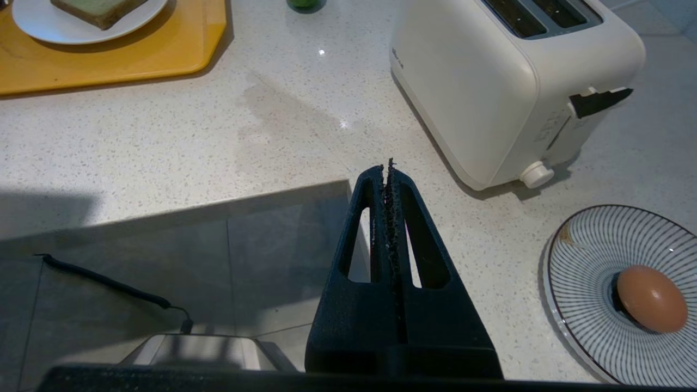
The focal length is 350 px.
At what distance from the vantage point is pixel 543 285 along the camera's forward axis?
344mm

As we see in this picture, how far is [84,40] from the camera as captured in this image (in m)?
0.459

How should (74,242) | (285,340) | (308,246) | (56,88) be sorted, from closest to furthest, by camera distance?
(74,242) < (56,88) < (285,340) < (308,246)

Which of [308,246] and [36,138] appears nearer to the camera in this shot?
[36,138]

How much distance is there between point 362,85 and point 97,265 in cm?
118.8

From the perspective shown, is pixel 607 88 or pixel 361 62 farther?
pixel 361 62

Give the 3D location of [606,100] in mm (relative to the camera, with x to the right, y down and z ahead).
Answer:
(194, -73, 266)

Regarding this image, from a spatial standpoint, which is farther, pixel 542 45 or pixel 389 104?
pixel 389 104

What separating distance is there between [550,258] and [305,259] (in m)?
0.970

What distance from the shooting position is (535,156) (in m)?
0.334

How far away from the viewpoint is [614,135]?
1.461ft

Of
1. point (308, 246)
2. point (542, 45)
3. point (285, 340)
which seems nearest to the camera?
point (542, 45)

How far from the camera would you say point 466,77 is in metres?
0.315

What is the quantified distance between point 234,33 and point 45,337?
1177 mm

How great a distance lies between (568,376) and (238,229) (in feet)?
3.683

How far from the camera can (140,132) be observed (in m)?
0.411

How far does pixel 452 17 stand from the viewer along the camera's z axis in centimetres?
31.1

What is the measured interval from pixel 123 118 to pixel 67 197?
112 mm

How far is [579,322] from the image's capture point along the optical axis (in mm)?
319

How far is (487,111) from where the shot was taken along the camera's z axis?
302mm

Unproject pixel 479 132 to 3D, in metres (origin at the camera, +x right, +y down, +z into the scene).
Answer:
(0.117, -0.058, 0.320)

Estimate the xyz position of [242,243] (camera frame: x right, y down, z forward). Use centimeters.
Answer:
(-38.2, 16.3, 123.9)

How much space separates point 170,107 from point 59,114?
5.04 inches
